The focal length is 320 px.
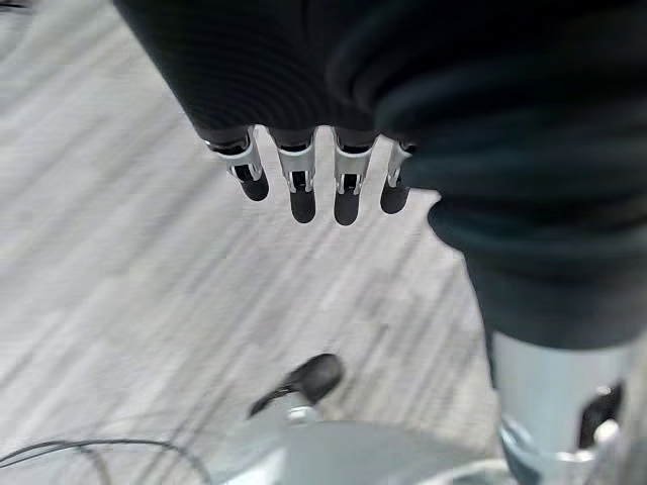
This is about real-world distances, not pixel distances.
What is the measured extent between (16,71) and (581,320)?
92.1cm

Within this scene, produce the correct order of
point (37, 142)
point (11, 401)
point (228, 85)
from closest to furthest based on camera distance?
point (228, 85)
point (11, 401)
point (37, 142)

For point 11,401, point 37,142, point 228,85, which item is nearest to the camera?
point 228,85

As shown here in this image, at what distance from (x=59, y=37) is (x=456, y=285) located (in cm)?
94.2

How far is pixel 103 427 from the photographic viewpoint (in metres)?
0.46

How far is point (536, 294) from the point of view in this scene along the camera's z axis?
62mm

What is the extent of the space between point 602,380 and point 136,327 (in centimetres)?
56.8

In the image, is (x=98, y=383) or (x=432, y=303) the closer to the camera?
(x=98, y=383)

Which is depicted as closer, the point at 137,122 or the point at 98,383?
the point at 98,383

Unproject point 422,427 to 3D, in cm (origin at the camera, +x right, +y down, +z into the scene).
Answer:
(15.0, 27.3, 52.1)

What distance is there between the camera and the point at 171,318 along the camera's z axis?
1.679ft

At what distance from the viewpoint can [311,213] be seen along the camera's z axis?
19.9 cm

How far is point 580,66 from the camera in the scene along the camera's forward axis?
41 mm

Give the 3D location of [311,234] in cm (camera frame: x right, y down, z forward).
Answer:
(-3.5, -4.9, 59.4)

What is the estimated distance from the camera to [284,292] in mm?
556

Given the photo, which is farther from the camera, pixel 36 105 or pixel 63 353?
pixel 36 105

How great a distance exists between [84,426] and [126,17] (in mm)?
579

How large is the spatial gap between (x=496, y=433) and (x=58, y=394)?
68.8 centimetres

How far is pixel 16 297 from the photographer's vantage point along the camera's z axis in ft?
1.60

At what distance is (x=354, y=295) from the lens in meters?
0.57

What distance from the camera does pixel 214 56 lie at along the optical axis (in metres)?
0.06

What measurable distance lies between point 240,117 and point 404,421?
549 mm

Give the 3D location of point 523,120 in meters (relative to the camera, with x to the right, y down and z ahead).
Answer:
(0.029, -0.021, 0.047)
